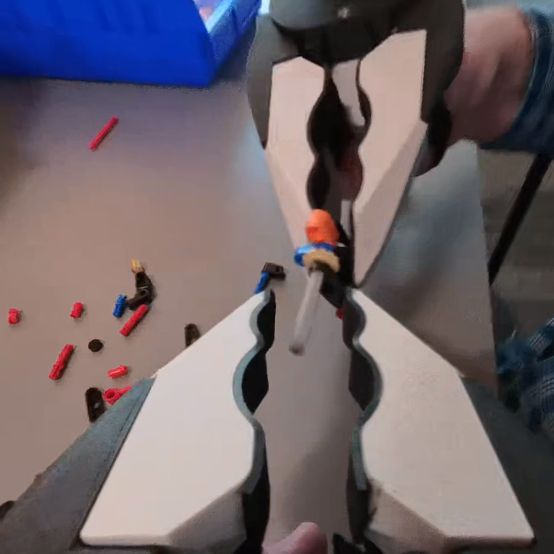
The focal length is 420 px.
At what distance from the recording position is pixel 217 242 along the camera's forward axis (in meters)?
0.316

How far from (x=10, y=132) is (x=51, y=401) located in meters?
0.313

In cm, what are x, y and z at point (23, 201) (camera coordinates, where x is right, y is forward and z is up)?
(-20.4, 37.5, 5.6)

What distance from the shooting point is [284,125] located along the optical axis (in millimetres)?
185

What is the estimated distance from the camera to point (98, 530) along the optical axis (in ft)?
0.199

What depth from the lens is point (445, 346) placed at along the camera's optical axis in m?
0.235

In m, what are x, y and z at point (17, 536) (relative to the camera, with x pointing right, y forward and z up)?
(-0.039, 0.061, -0.040)

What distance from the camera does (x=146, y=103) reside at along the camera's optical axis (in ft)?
1.493

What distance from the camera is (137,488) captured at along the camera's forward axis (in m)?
0.067

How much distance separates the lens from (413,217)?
307mm

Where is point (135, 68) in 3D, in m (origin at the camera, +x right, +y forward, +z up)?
(-0.136, 0.466, 0.198)

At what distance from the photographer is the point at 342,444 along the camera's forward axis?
206mm

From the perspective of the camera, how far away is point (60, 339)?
0.275 metres
